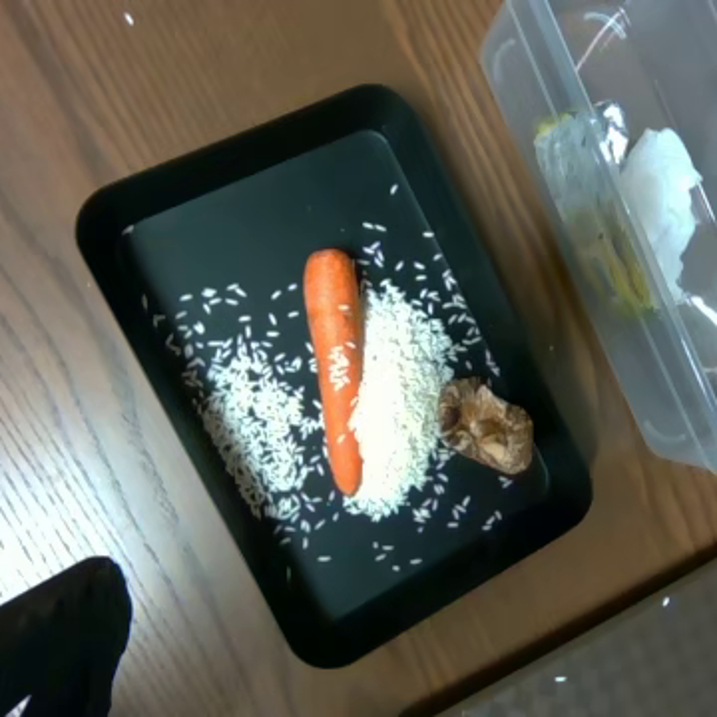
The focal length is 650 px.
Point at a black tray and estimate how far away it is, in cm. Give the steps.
Position in the image: (216, 220)
Opposite edges: (226, 139), (464, 592)
Size in the image = sqrt((464 - 226)^2 + (592 - 139)^2) = 512 px
Physical size: about 28.5 cm
Distance from the camera = focal length * physical size / size in the image = 650 * 28.5 / 512 = 36.2 cm
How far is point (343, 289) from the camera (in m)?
0.355
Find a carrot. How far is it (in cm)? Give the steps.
Position in the image: (331, 287)
Opposite edges: (324, 250), (358, 484)
Size in the image = sqrt((358 - 324)^2 + (484 - 250)^2) = 236 px
Physical size: about 13.2 cm
Distance from the camera = focal length * physical size / size in the image = 650 * 13.2 / 236 = 36.4 cm
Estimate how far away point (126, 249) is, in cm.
35.2
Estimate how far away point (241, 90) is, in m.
0.371
